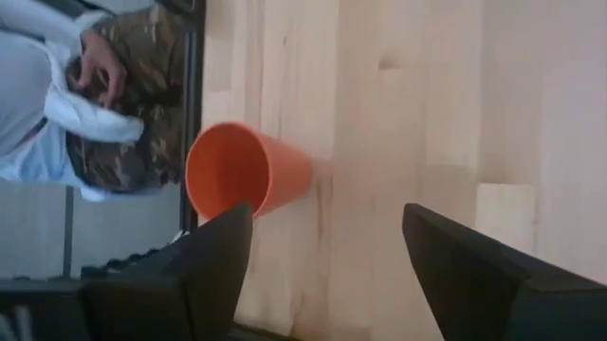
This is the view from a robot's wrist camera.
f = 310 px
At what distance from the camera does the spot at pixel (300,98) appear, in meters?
0.349 m
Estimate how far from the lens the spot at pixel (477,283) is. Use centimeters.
6.9 cm
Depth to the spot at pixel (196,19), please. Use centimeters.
40.3 cm
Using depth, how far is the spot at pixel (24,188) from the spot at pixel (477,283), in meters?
2.710 m
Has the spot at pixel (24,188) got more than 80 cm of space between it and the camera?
yes
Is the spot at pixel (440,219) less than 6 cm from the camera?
no
